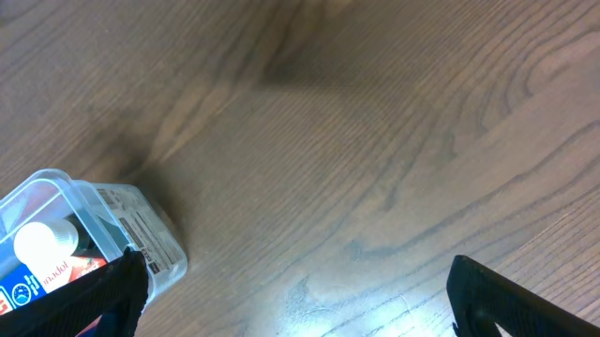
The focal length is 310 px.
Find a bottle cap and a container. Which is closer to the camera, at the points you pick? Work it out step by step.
Bottle cap: pixel (47, 240), depth ≈ 19.9 cm
Container: pixel (109, 207), depth ≈ 24.3 cm
Comparison: 19.9 < 24.3
Closer: bottle cap
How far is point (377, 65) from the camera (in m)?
0.287
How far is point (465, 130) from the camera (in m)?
0.276
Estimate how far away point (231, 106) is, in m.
0.303
